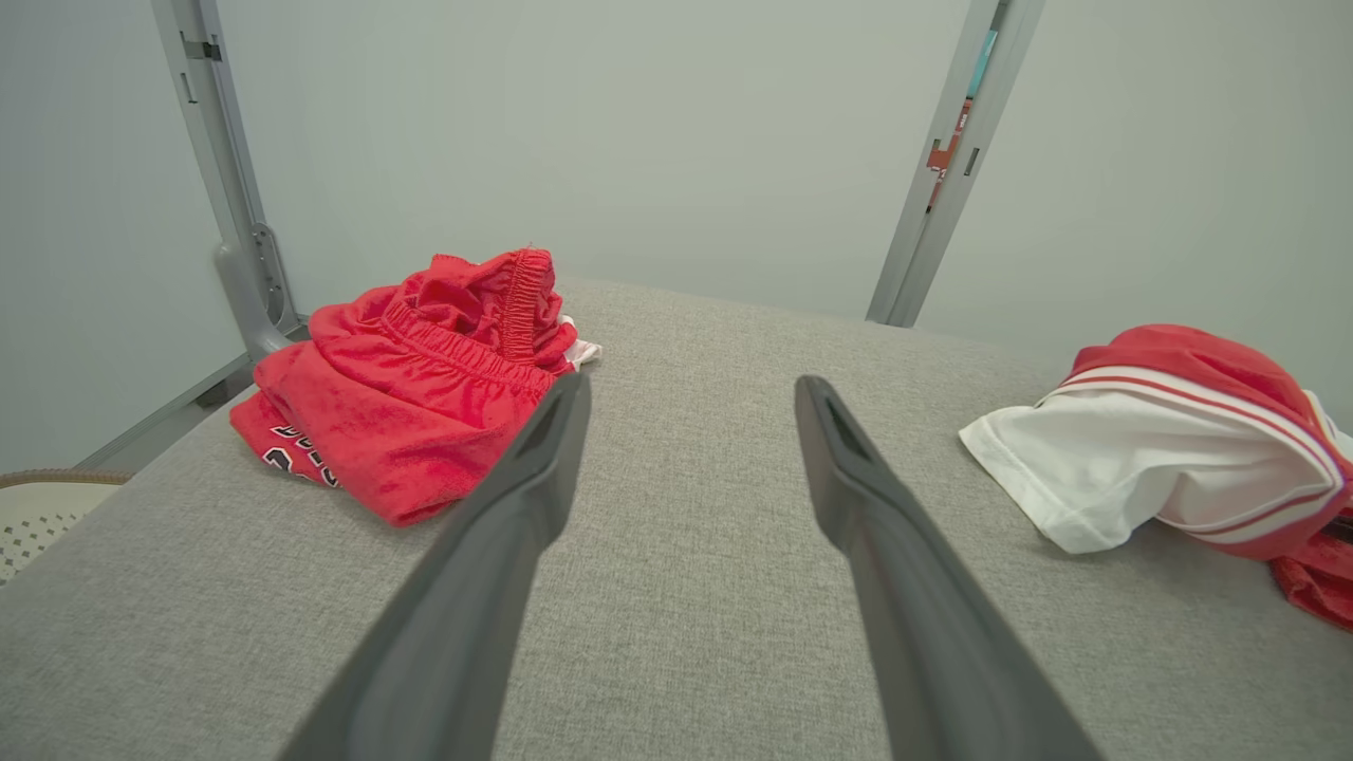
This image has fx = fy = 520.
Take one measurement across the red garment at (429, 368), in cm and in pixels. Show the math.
True span ≈ 16.1 cm
Edge pixels: (308, 478), (550, 260)
Span in pixels = √((550 − 308)² + (478 − 260)²) = 326 px
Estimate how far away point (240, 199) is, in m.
0.762
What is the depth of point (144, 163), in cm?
56.6
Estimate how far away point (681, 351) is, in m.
0.367
